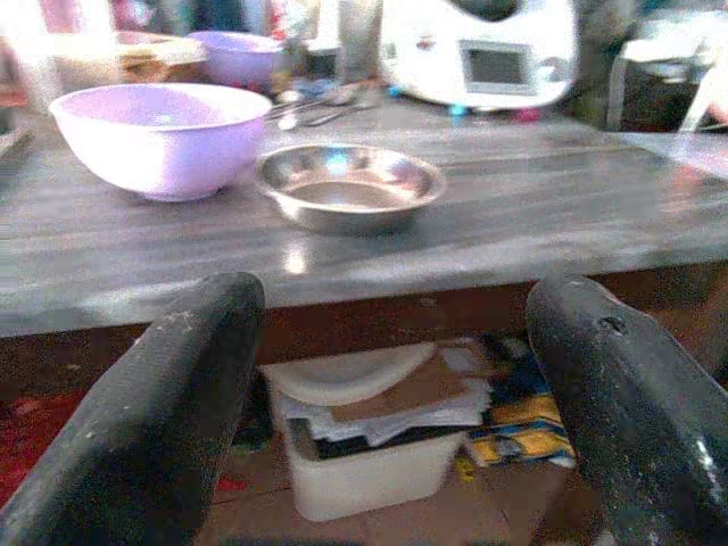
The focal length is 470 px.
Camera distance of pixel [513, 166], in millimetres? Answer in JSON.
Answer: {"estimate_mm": 481}
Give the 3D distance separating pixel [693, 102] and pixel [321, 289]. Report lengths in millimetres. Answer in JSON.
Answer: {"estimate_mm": 780}
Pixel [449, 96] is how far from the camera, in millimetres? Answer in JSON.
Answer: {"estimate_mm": 647}
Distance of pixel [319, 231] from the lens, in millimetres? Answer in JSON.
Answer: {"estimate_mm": 313}
